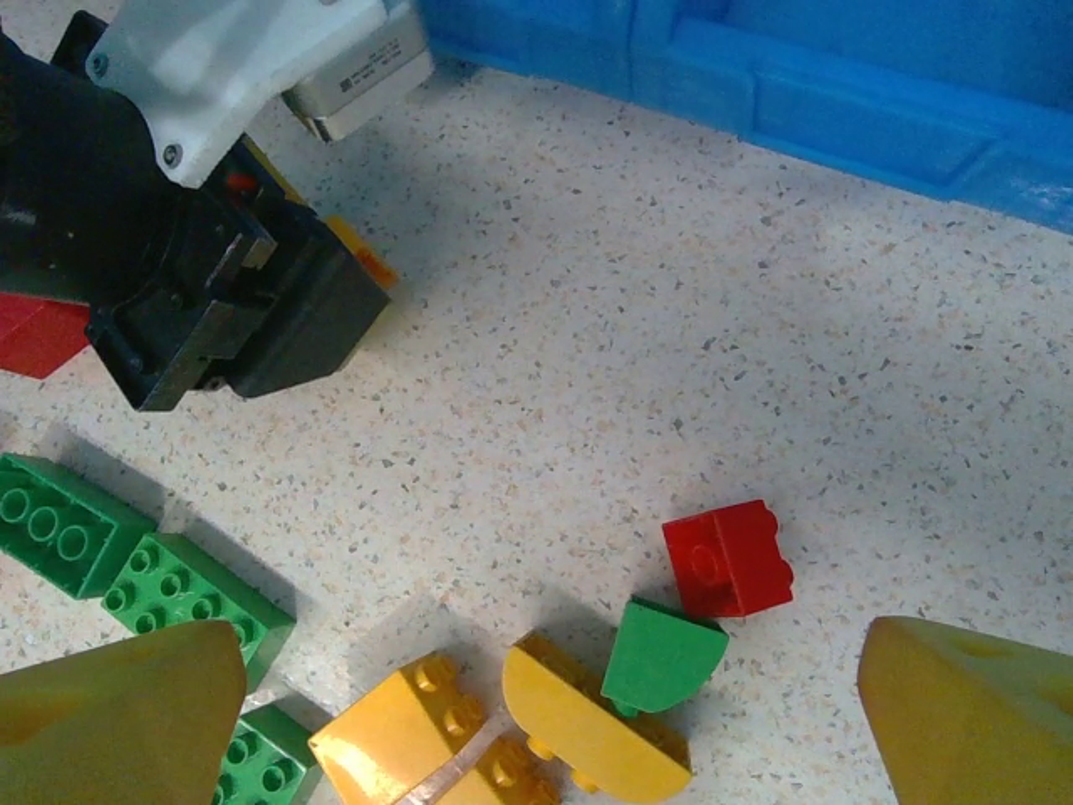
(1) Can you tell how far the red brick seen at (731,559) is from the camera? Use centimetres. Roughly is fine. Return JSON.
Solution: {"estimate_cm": 19}
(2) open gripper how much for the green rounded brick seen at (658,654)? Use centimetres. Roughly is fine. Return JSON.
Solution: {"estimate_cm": 3}
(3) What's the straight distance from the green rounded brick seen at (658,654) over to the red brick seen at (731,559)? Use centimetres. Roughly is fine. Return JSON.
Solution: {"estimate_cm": 4}
